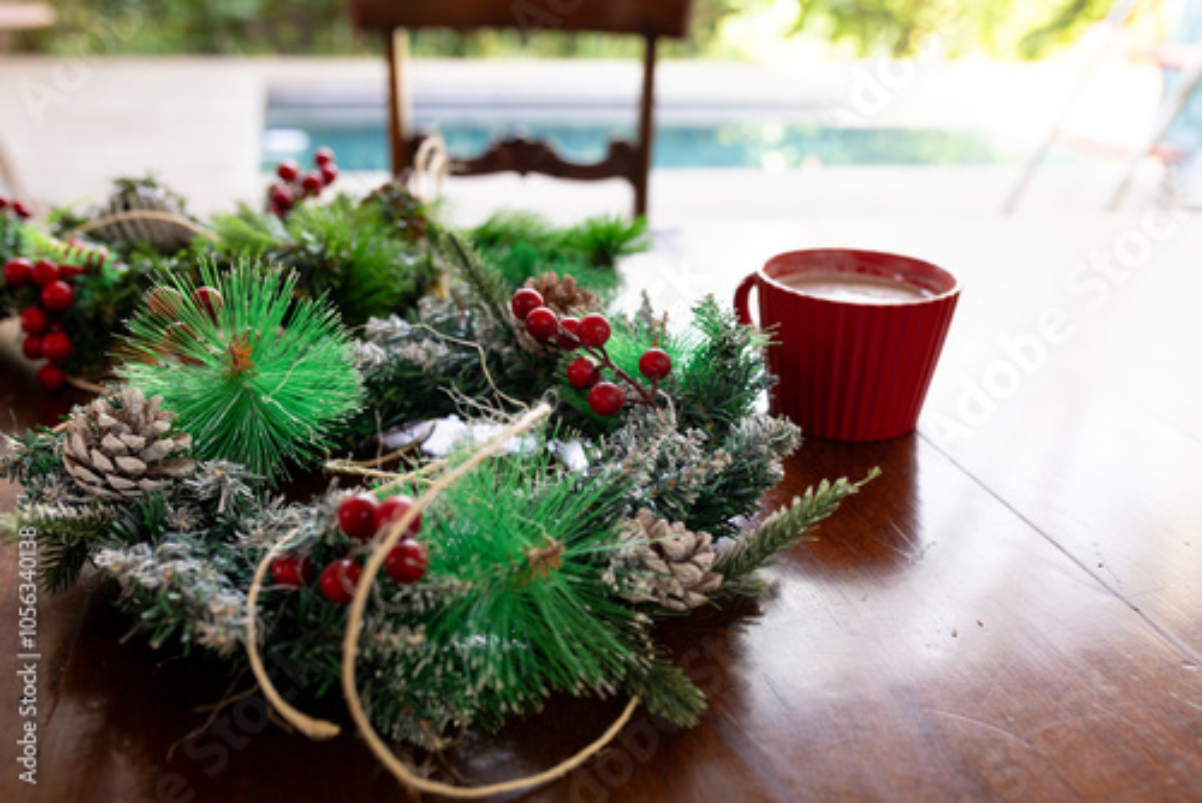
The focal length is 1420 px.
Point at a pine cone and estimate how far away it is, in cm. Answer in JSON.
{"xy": [123, 445], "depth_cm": 61.6}
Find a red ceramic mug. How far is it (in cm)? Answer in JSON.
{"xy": [852, 337], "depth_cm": 75.2}
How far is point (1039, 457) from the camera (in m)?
0.781
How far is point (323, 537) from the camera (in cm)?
56.6
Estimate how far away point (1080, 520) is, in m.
0.720
